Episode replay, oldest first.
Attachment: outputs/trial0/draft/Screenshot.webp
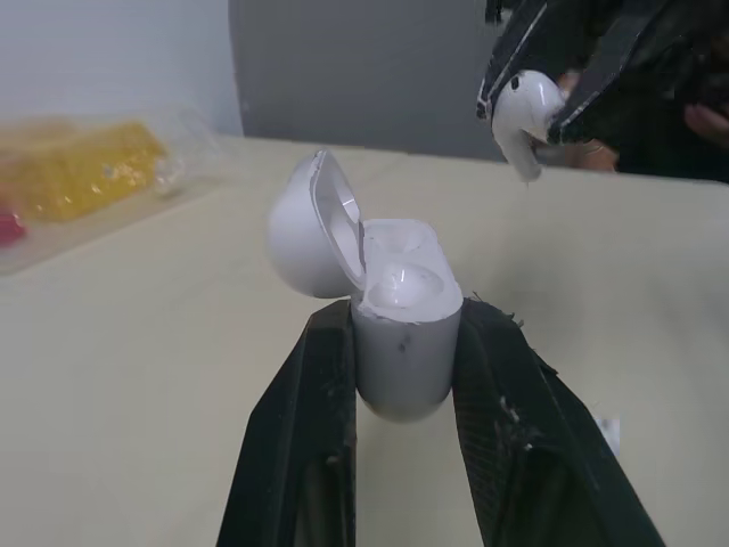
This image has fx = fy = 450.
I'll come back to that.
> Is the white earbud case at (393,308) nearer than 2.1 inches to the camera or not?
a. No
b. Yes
a.
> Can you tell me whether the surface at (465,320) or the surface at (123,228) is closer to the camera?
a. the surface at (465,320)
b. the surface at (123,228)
a.
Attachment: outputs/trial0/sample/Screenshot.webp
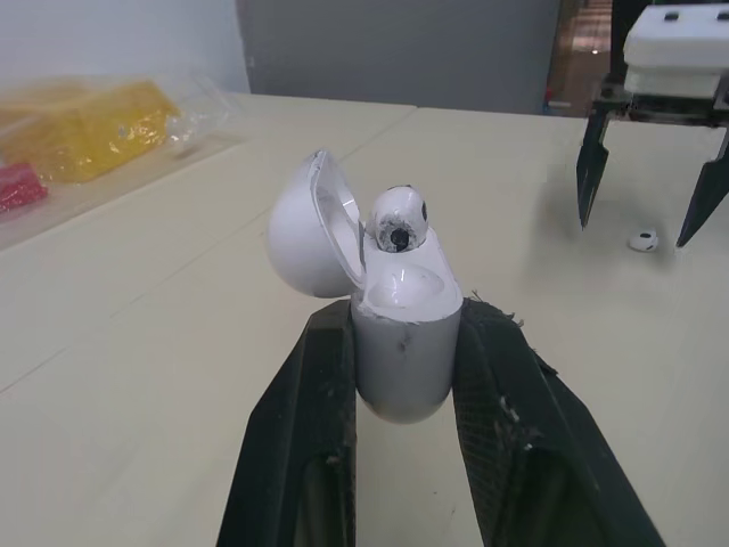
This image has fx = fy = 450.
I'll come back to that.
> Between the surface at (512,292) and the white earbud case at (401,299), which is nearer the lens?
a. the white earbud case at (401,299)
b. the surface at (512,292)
a.
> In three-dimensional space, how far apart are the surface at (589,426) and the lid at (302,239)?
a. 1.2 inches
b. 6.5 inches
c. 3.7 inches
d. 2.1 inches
d.
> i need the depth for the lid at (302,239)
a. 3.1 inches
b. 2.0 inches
a.
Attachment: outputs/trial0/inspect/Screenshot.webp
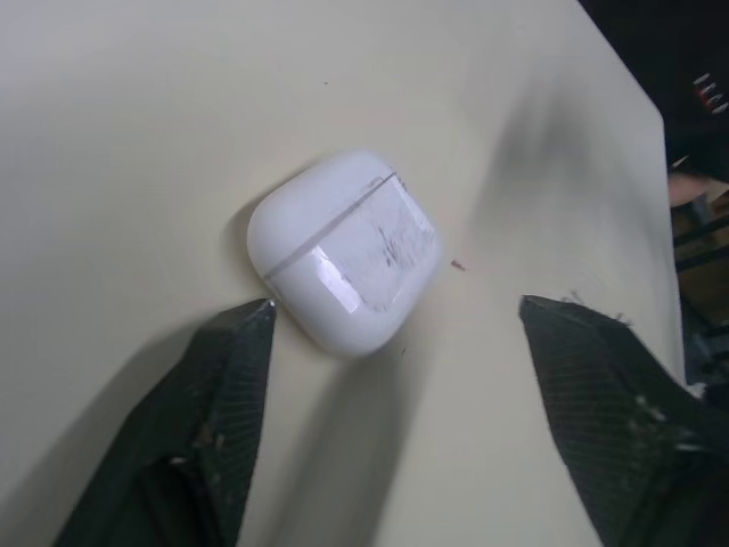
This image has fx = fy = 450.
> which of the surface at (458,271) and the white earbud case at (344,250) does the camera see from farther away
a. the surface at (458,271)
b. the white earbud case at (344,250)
a.
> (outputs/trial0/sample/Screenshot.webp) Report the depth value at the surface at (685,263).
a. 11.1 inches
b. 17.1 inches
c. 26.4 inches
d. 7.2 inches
a.
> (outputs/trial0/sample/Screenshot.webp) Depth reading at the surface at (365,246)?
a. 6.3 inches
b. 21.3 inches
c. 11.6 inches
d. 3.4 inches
d.
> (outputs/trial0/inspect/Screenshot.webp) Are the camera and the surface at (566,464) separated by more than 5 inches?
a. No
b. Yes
a.
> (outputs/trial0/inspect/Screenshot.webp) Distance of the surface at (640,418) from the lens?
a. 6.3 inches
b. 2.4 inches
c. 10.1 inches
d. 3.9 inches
b.
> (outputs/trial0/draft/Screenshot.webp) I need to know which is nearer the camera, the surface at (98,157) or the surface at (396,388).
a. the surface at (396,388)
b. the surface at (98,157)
a.
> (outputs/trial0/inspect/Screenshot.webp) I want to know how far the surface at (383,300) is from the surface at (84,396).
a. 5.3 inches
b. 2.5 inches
b.
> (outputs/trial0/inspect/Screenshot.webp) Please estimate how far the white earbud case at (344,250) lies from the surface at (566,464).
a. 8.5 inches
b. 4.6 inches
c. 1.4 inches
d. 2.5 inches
d.
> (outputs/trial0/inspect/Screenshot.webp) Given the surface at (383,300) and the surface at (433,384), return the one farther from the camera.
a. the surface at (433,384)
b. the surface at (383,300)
a.
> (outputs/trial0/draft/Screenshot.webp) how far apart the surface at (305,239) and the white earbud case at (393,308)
0.8 inches.
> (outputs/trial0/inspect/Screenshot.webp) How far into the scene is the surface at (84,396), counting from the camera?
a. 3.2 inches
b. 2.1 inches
a.
